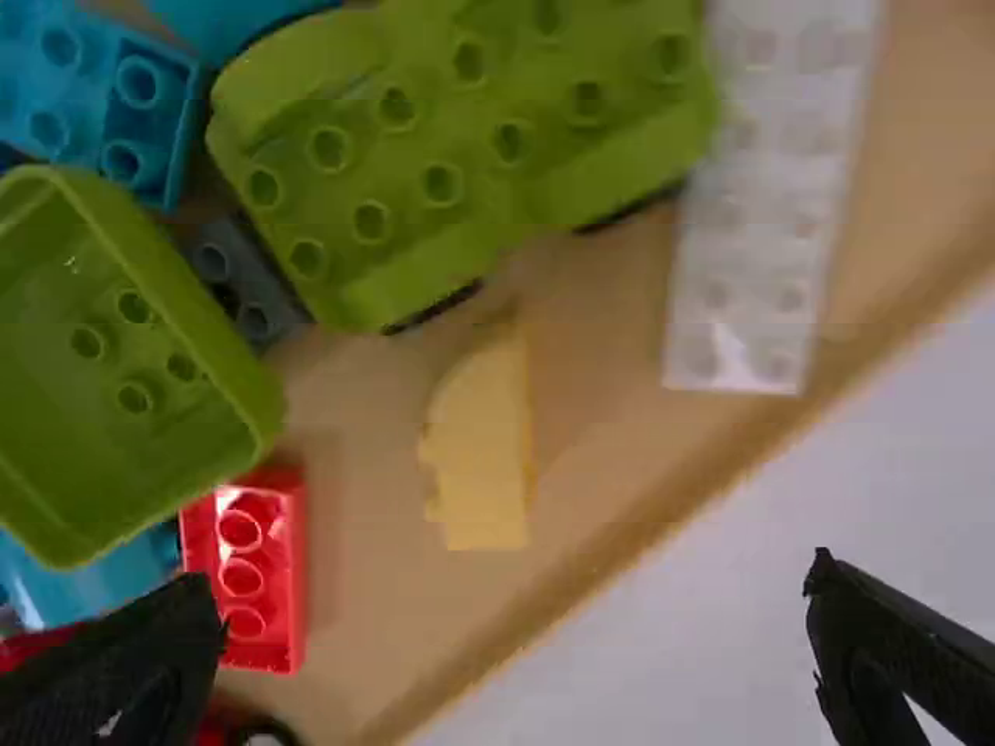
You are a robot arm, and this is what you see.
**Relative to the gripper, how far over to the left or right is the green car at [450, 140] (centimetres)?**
1.3 cm left

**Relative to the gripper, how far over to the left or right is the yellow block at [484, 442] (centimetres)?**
0.6 cm left

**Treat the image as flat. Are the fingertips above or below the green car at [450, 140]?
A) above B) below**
B) below

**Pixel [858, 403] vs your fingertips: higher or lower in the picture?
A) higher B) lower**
A) higher

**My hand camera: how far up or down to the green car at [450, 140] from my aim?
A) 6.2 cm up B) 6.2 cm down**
A) 6.2 cm up

